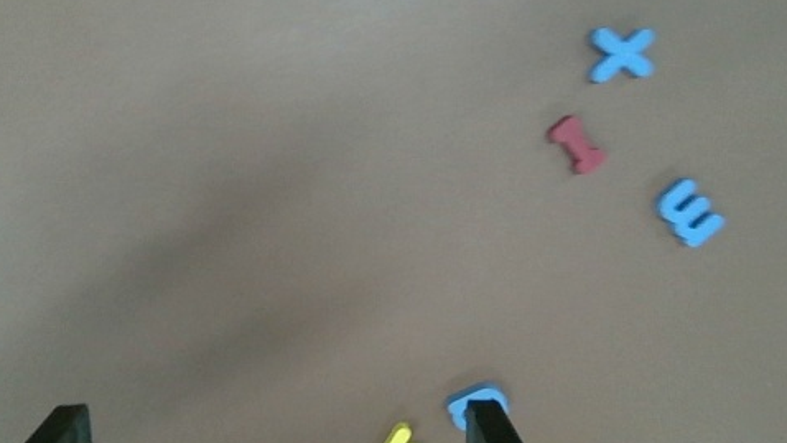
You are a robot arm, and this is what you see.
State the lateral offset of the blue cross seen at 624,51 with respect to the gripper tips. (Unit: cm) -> Estimate: 17.5 cm to the right.
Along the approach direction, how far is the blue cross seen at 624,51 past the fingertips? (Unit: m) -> Roughly 0.189 m.
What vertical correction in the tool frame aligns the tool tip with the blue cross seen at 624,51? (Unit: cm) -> Shift 10.7 cm up.
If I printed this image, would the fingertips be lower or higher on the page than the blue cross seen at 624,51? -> The fingertips are lower in the image.
